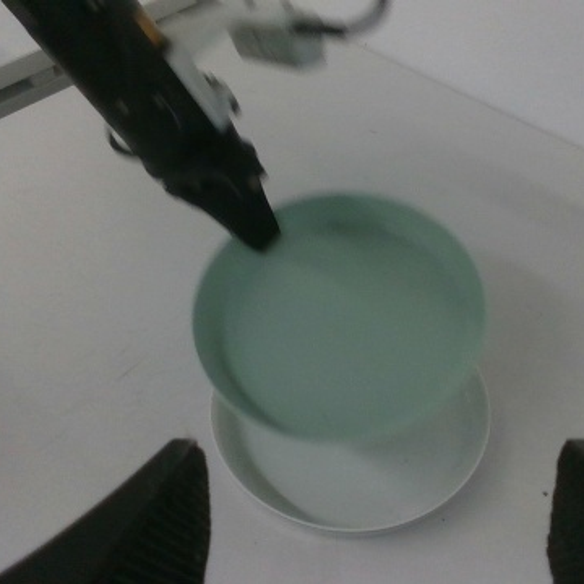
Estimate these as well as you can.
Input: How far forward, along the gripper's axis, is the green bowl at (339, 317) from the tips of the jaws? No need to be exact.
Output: 32 cm
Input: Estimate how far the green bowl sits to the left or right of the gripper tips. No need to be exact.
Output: left: 1 cm
